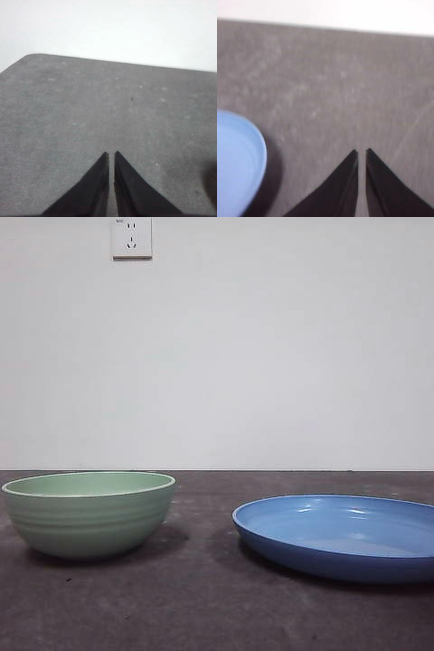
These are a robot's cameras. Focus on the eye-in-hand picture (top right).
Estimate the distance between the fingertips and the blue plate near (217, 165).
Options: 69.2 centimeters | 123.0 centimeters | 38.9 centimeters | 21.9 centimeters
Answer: 21.9 centimeters
